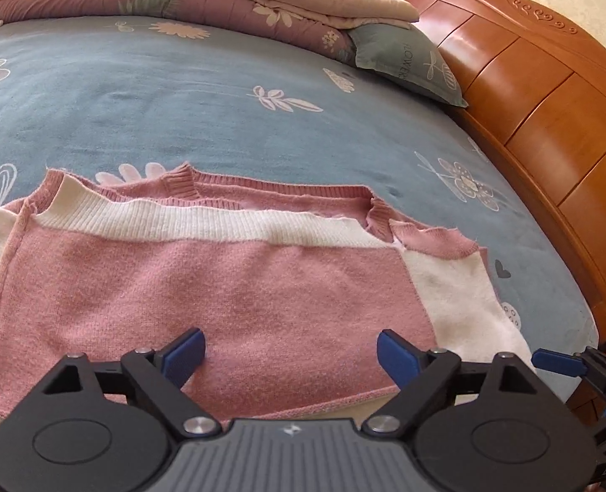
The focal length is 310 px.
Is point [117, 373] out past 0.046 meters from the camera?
Yes.
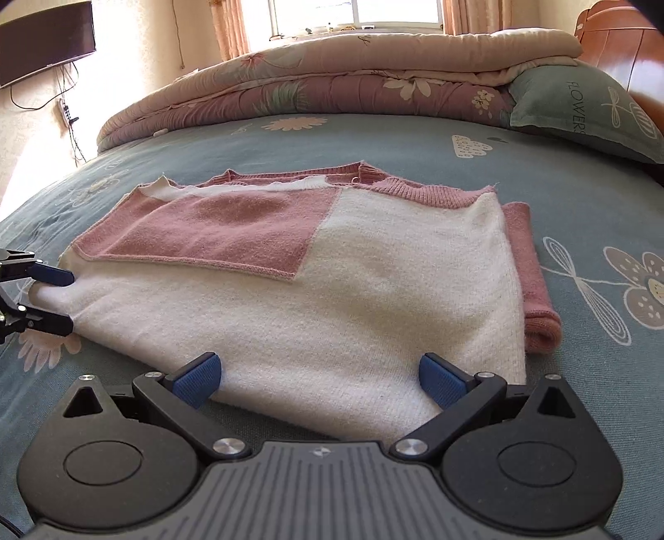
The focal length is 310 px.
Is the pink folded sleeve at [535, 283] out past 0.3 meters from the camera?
No.
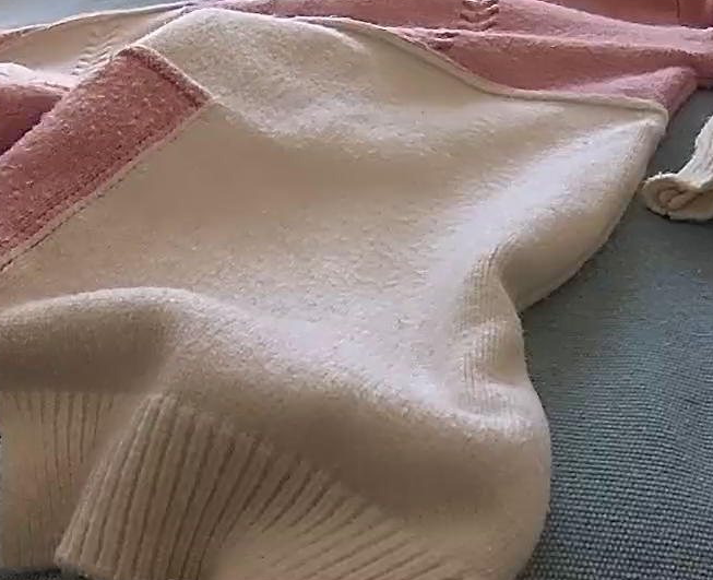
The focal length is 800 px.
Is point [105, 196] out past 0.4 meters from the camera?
No.
